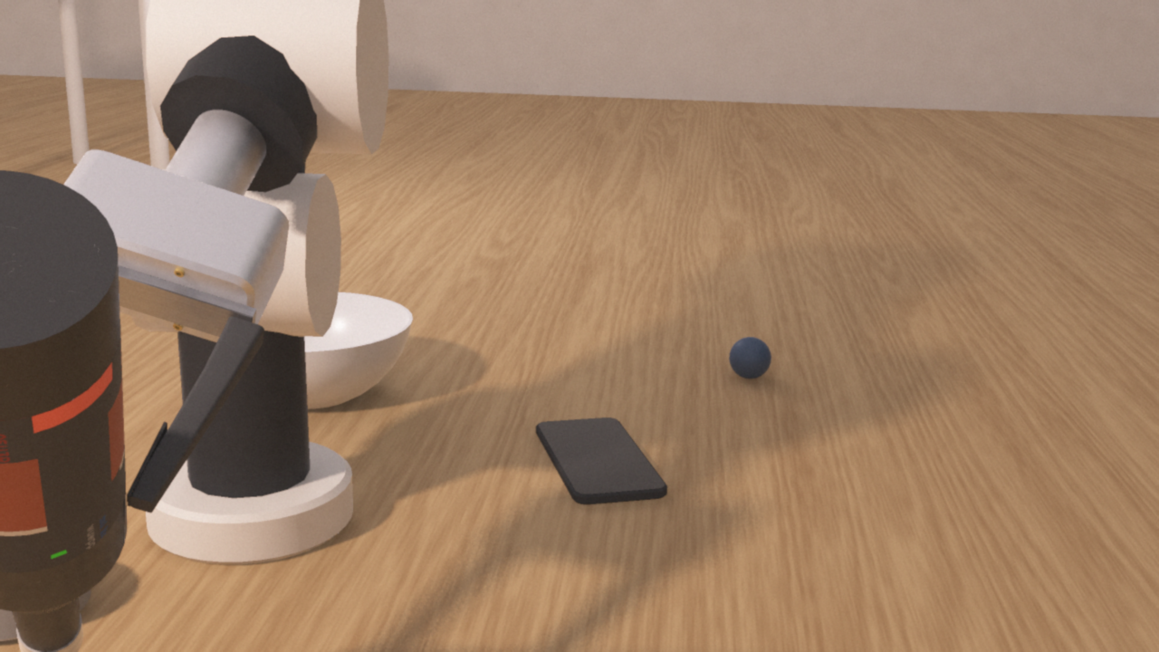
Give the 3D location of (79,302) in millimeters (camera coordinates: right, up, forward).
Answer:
(-161, 8, 389)

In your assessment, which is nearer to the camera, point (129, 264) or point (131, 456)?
point (129, 264)

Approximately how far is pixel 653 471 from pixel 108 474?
1.666ft

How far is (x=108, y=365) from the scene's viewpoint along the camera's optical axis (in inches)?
16.62

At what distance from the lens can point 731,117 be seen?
3.071m

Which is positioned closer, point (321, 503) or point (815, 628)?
point (815, 628)

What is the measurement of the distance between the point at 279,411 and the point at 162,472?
0.267 m

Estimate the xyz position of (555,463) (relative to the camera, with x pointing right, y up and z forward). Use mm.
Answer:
(-18, -106, 931)

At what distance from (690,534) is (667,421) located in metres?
0.212

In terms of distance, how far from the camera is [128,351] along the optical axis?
1177mm

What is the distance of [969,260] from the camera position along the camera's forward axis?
5.374 feet

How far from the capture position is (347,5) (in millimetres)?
655

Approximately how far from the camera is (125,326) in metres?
1.255

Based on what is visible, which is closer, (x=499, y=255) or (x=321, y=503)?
(x=321, y=503)

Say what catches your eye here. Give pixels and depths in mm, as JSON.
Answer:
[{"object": "phone", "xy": [599, 461], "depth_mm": 931}]

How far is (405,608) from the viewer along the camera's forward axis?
73.1cm

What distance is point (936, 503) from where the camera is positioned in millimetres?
894

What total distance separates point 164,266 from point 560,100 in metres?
2.819
